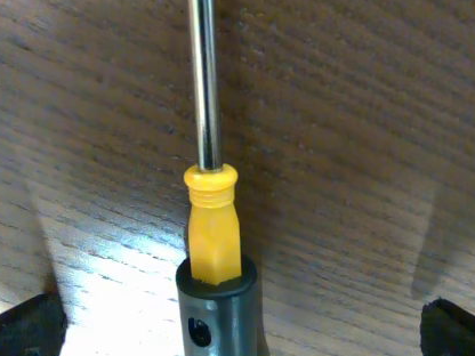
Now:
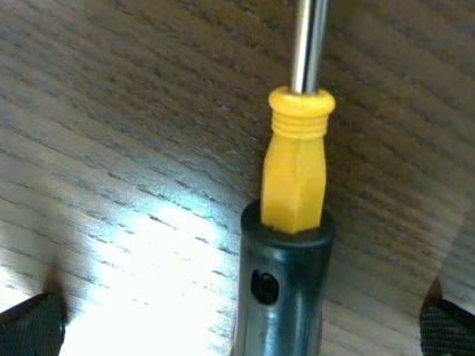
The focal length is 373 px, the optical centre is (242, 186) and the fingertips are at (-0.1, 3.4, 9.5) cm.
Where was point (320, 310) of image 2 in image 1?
[257, 340]
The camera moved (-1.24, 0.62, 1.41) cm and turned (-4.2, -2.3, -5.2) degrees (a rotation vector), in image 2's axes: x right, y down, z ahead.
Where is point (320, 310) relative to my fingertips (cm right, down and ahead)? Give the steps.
Same point in image 1: (257, 340)
Lens distortion: small
Corrected for the turn = (257, 340) rotated by (4.2, 2.3, 5.2) degrees = (259, 311)
Disparity in x = 259 - 320 = -61 px
Pixels from centre = 259 - 242 = 17 px
Depth = (focal length * move right - pixels from centre * move ahead) / disparity = (373 * (-1.24) - 17 * 1.41) / (-61) = (-462.52 - 23.97) / (-61) = -486.49 / (-61) = 8.0 cm
Right of the camera = (x - centre x) * depth / focal length = (320 - 242) * 8.0 / 373 = 1.7 cm
Down from the camera = (y - centre y) * depth / focal length = (310 - 186) * 8.0 / 373 = 2.7 cm
From the fingertips = (right, down, depth) - fingertips = (1.7, 2.7, 8.0) - (-0.1, 3.4, 9.5) = (1.8, -0.7, -1.5) cm
Would the fingertips close on that exact spot? maybe
